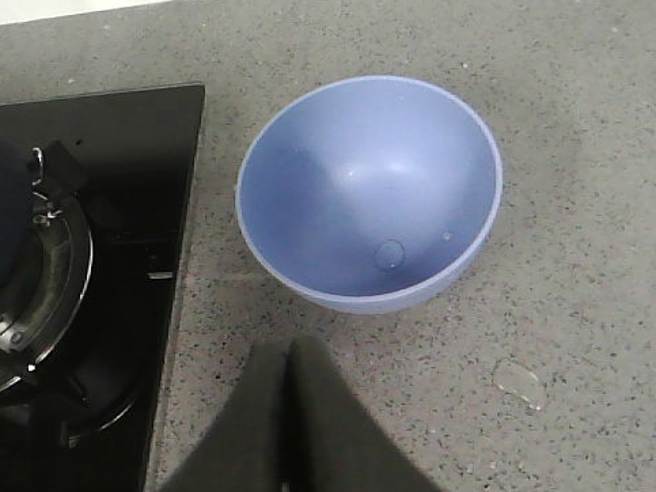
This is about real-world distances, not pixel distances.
Operator: Measure how far the point at (14,120) and the point at (366,102) are from each other.
Robot: 31.5cm
Operator: Distance of the point at (171,436) from the lens?
Robot: 39.9cm
Operator: distance from camera to the point at (633,477)?
Robot: 34.8cm
Operator: I'm trying to figure out if the point at (611,180) or the point at (231,453) is closer to the camera. Which?
Robot: The point at (231,453)
